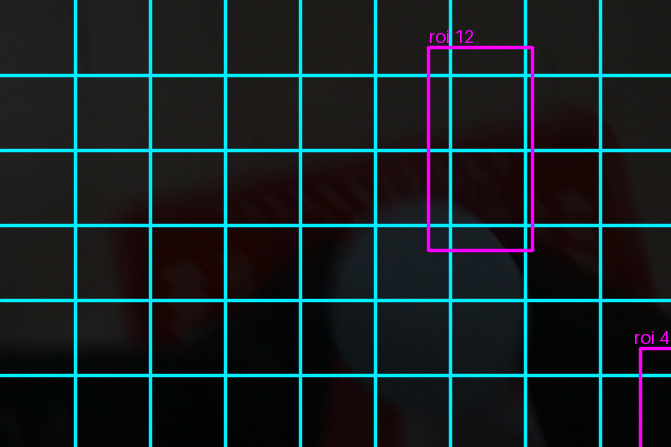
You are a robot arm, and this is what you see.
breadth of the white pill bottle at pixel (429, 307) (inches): 1.2
